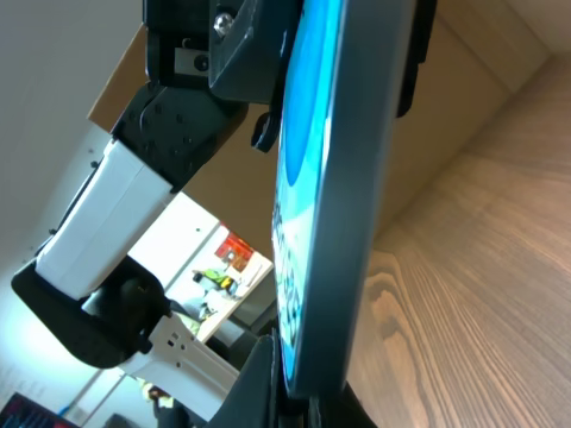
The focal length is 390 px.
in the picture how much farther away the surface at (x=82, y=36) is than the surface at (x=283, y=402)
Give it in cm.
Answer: 207 cm
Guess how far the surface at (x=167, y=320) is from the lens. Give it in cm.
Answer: 42 cm
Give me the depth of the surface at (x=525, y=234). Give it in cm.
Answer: 55 cm
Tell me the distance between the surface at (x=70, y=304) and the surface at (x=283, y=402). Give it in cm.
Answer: 35 cm
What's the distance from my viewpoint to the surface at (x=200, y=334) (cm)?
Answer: 242 cm
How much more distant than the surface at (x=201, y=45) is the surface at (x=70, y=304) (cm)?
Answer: 21 cm
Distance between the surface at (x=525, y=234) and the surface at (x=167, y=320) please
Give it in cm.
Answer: 50 cm
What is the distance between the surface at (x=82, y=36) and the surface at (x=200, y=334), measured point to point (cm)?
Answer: 186 cm
